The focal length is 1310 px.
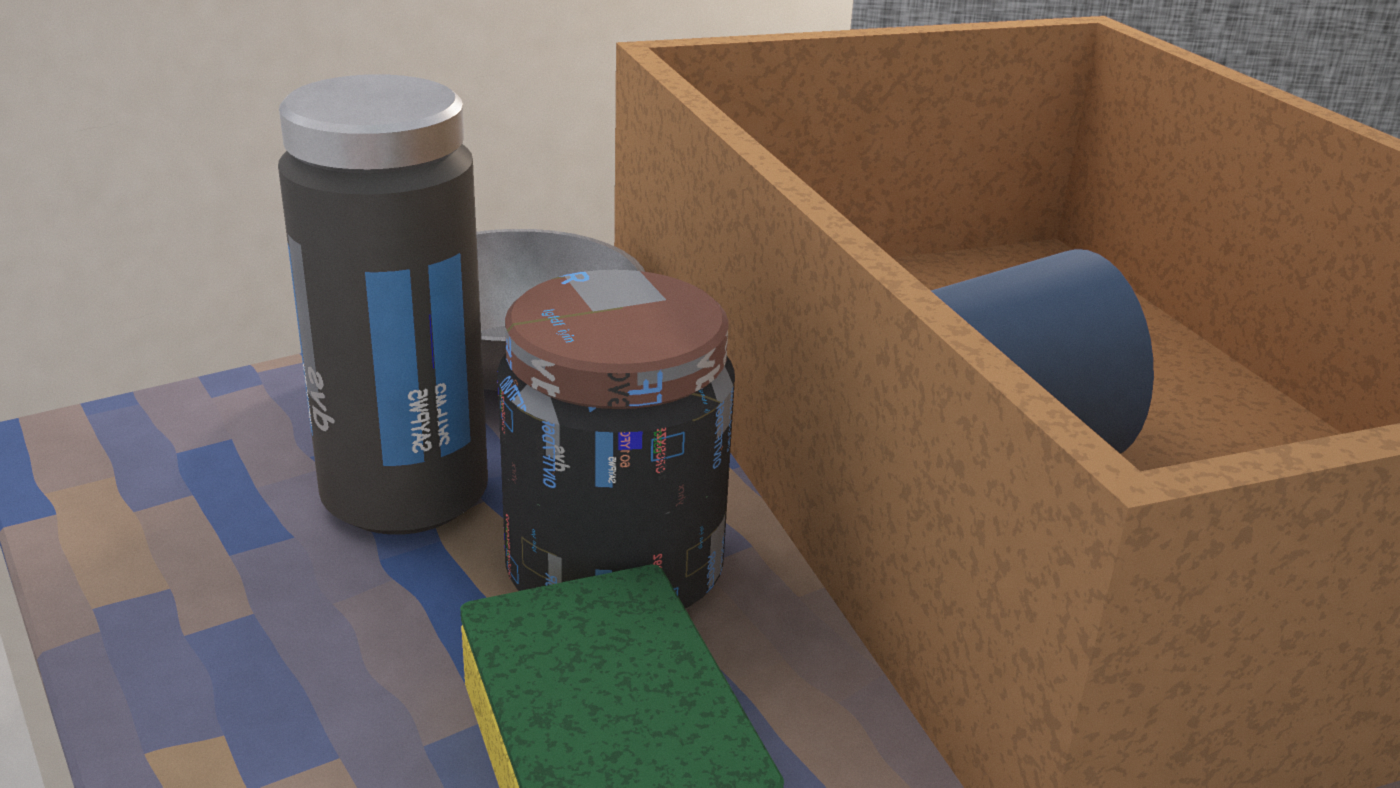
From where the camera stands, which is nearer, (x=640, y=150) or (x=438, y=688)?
(x=438, y=688)

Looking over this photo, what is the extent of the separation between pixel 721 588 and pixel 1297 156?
1.019ft

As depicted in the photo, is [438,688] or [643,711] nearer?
[643,711]

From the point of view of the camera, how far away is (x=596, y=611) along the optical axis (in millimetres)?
381

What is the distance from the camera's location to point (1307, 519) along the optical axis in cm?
30.4

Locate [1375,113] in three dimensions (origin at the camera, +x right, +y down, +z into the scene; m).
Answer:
(1.453, -0.603, 2.816)

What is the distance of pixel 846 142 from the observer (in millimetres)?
640

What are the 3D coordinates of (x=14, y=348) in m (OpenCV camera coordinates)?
(-0.449, -0.030, 0.858)

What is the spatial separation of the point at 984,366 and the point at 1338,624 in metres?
0.109

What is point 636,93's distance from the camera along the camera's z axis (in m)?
0.569

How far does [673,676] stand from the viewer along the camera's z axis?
0.358m

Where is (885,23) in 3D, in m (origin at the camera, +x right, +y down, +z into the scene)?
(0.394, -0.788, 2.784)

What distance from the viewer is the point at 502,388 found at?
398 mm

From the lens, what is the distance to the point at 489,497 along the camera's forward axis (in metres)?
0.484

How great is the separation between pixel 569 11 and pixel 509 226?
17.0cm

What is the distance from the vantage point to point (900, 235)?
678mm

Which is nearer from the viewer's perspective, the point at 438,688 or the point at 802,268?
the point at 438,688

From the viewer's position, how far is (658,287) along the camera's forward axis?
419 mm

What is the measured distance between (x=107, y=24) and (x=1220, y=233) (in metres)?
0.653

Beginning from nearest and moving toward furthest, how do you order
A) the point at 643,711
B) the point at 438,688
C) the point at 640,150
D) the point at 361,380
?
1. the point at 643,711
2. the point at 438,688
3. the point at 361,380
4. the point at 640,150

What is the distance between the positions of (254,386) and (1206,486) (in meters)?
0.395

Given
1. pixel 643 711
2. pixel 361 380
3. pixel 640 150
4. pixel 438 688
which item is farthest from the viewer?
pixel 640 150

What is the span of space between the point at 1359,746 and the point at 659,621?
197 mm
